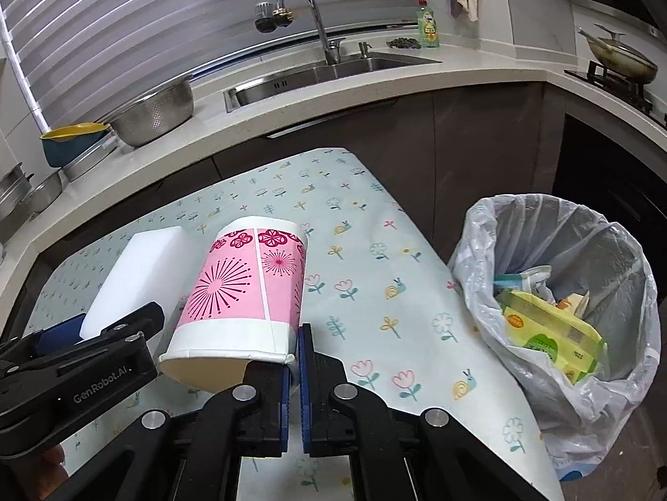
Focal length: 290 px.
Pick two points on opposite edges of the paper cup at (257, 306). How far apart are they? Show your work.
Actual size ≈ 5.1 cm
Opposite edges: (187, 300), (301, 310)
Size in pixels = sqrt((301 - 187)^2 + (310 - 300)^2) = 114 px
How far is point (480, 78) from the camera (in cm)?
50.0
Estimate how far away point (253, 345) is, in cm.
10.0
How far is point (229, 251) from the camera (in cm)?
13.7
